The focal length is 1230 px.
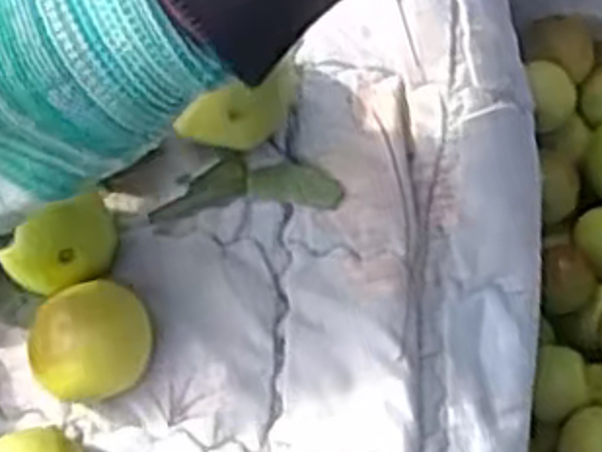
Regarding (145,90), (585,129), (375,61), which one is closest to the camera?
(145,90)

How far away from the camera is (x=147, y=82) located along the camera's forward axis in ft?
0.930

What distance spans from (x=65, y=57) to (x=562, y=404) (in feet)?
1.136

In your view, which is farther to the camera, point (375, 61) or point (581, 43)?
point (581, 43)

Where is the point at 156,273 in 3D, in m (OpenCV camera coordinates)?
(-0.045, 0.015, 0.397)

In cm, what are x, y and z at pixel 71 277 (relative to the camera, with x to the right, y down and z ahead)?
(-6.8, 1.5, 37.4)

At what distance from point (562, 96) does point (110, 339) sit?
1.025 feet

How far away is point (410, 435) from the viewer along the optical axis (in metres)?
0.371

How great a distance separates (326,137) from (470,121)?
0.159ft

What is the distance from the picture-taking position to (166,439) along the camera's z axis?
1.251ft

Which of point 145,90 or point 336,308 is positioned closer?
point 145,90

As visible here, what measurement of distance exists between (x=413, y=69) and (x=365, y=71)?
1.8cm

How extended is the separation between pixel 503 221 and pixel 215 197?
0.096 m

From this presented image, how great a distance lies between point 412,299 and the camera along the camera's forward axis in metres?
0.386

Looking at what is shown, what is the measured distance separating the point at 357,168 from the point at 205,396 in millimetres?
86

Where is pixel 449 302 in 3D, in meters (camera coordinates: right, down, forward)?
(0.048, 0.025, 0.400)

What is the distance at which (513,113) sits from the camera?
40.8cm

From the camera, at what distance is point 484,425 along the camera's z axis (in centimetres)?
38.8

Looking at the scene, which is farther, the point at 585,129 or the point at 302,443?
the point at 585,129

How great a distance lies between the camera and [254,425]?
0.379m

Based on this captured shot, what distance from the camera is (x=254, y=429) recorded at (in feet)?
1.243

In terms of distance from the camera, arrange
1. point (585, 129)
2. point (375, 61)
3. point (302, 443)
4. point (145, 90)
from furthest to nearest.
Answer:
1. point (585, 129)
2. point (375, 61)
3. point (302, 443)
4. point (145, 90)

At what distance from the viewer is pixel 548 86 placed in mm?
600
